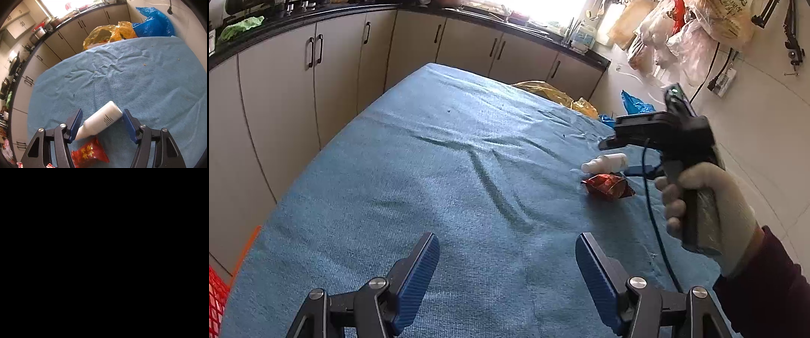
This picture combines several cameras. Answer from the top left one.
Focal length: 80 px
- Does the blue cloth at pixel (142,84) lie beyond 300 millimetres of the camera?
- No
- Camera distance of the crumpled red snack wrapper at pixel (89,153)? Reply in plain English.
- The depth is 92 millimetres.
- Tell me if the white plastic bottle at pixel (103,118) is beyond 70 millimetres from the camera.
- Yes
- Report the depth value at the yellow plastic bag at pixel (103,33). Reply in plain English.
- 563 millimetres or so.
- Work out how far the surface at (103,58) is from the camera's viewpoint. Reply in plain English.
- Maybe 201 millimetres.
